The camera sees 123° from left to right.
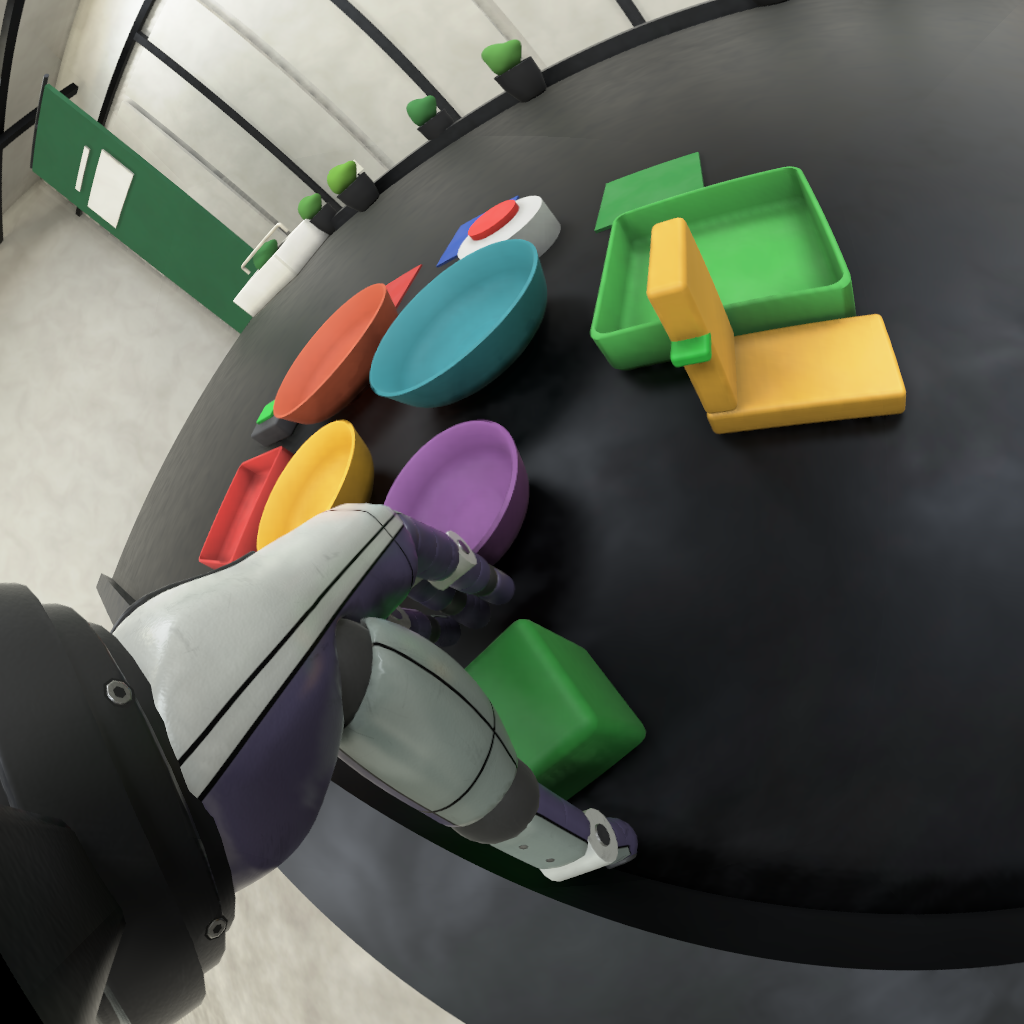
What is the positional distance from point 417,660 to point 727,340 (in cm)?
18.0

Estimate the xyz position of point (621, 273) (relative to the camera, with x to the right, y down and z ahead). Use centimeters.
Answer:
(7.2, -15.7, 28.2)

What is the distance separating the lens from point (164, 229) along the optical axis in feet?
6.660

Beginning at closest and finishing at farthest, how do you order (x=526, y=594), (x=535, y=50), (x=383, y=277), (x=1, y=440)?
(x=526, y=594) < (x=383, y=277) < (x=535, y=50) < (x=1, y=440)

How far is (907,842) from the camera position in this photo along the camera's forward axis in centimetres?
8.6

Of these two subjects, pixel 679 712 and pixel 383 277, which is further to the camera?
pixel 383 277

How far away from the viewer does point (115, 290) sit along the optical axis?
3796 mm

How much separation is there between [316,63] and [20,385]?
4.309 m

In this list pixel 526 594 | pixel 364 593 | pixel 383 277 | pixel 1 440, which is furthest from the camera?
pixel 1 440

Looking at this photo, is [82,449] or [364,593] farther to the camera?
[82,449]

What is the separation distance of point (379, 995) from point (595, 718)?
1510mm

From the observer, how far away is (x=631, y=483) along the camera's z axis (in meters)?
0.220

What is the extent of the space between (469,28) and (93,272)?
16.140 feet

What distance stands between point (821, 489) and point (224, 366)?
197.5 centimetres

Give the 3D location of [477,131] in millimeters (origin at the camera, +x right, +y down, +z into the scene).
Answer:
(-100, -1101, 1078)

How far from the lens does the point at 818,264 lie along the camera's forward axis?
203 mm

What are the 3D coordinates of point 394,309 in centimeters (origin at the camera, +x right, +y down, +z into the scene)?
(-11.8, -20.4, 44.3)

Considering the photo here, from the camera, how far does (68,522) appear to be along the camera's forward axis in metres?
3.492

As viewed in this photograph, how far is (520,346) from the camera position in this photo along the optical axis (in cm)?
28.9

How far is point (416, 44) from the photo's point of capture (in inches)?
74.52

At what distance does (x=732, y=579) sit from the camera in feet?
0.556

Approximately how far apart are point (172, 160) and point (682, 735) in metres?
5.186

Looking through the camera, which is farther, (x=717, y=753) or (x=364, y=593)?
(x=717, y=753)
